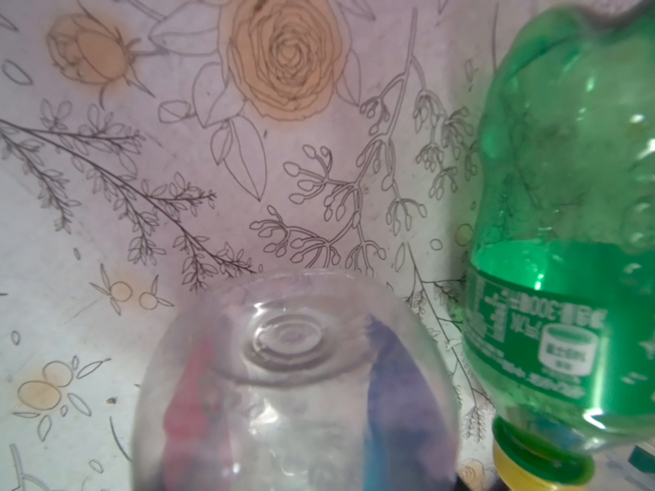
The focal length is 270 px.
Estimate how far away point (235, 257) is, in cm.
10.1
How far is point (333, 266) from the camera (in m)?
0.110
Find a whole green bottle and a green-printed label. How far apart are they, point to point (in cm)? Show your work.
Whole green bottle: pixel (587, 333), depth ≈ 7.4 cm
Green-printed label: pixel (604, 356), depth ≈ 7.4 cm
Difference across the image ≈ 0.7 cm
Depth difference = 7.4 − 7.4 = 0.0 cm
Total distance = √(difference across the image² + depth difference²) = √(0.7² + 0.0²) = 0.7 cm
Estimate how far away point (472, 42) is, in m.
0.100
